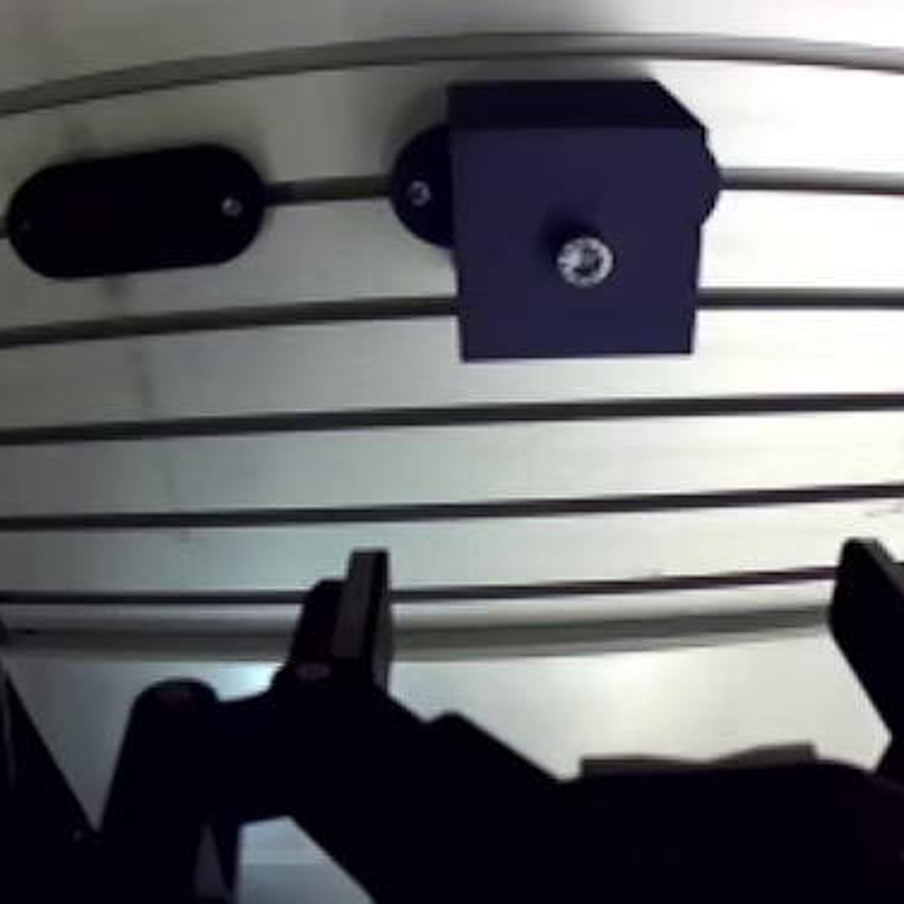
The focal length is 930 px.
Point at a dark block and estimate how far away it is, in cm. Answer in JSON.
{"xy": [575, 147], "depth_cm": 24.9}
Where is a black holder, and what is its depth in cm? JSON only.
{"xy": [135, 212], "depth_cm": 31.3}
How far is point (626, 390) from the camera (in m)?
0.374
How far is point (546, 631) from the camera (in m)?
0.451
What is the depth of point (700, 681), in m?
0.462
